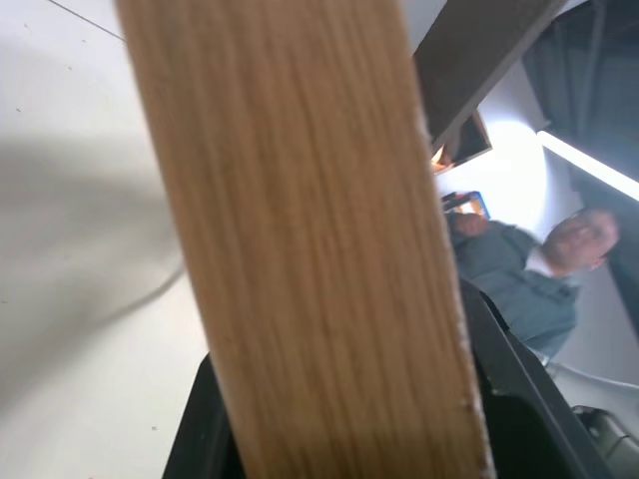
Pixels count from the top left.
lens-to-surface at (433, 443) distance: 0.059 metres
lens-to-surface at (311, 25) distance: 0.055 metres
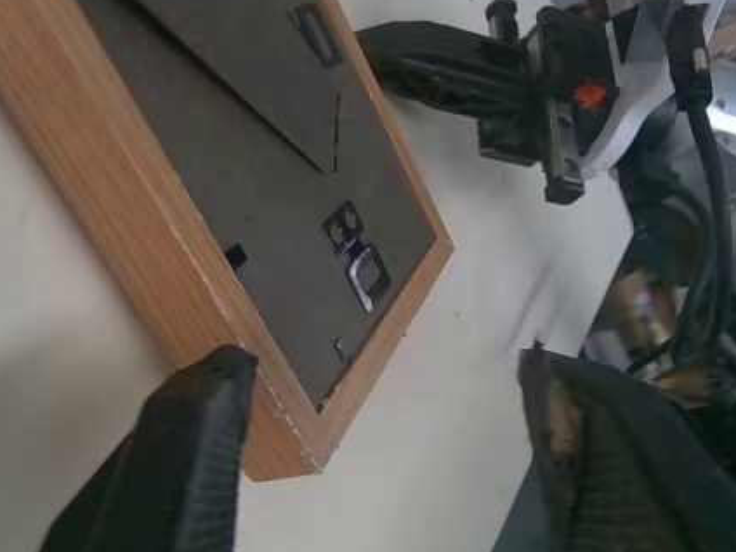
lens-to-surface at (441, 493) distance: 0.239 metres
lens-to-surface at (122, 262) distance: 0.134 metres
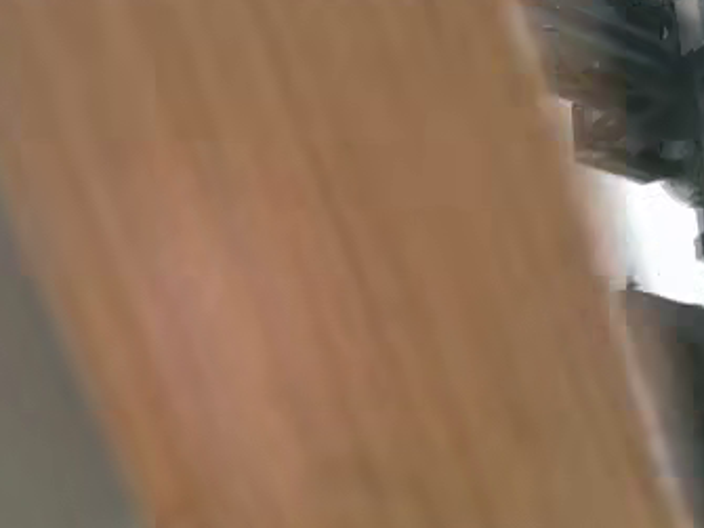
lens-to-surface at (438, 276) distance: 0.057 metres
lens-to-surface at (543, 518) distance: 0.057 metres
